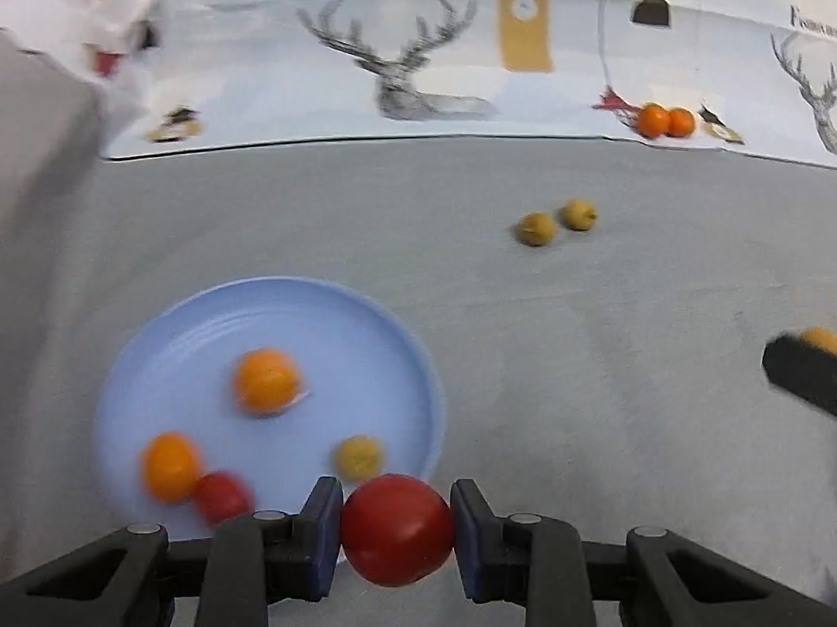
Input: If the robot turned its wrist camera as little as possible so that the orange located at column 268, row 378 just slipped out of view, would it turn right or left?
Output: right
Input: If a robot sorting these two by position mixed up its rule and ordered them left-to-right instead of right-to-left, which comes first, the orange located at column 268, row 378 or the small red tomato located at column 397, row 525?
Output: the orange
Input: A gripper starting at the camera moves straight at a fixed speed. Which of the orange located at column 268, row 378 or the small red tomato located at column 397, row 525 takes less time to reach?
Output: the small red tomato
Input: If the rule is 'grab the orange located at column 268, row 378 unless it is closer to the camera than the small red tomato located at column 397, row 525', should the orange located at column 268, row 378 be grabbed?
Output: yes
